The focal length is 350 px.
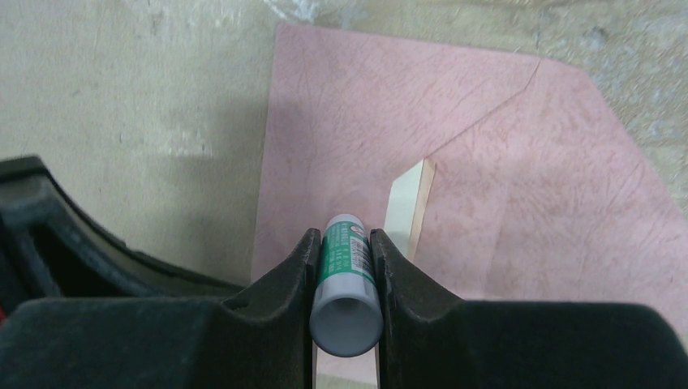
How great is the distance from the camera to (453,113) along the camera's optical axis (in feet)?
0.494

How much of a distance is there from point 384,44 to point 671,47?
11.3cm

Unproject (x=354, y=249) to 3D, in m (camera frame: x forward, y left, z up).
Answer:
(0.120, -0.001, -0.017)

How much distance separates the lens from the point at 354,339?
9.5 centimetres

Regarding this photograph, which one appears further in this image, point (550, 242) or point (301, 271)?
point (550, 242)

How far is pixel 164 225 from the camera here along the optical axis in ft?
0.573

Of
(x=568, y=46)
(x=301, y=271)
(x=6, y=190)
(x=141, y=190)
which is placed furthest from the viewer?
(x=141, y=190)

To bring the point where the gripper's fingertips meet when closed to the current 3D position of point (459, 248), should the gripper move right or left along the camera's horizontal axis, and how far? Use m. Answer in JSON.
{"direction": "right", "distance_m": 0.052}

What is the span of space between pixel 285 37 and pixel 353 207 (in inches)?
3.16

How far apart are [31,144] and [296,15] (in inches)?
5.82

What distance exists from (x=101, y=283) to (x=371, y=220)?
0.106 m

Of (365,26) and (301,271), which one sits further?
(365,26)

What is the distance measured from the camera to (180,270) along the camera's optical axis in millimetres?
131

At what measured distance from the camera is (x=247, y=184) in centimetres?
16.6

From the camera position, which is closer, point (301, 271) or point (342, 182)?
point (301, 271)

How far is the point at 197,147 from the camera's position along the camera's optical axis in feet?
0.542

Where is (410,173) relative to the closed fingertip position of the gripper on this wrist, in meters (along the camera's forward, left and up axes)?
(0.009, -0.029, 0.038)

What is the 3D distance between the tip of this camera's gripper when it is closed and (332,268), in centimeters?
4.1

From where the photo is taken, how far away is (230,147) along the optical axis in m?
0.163

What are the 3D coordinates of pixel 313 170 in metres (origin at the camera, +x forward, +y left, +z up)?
(0.161, 0.017, 0.013)

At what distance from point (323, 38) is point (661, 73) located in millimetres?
138

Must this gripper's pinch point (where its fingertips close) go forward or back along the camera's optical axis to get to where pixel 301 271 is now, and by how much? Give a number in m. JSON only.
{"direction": "back", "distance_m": 0.043}

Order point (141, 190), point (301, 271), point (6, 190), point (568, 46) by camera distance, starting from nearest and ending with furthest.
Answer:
point (6, 190), point (301, 271), point (568, 46), point (141, 190)

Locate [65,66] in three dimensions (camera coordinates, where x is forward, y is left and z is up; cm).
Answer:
(16.4, 13.5, 6.3)

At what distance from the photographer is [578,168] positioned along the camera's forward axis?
14.9cm

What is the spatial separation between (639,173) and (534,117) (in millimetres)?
51

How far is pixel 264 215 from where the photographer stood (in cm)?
16.8
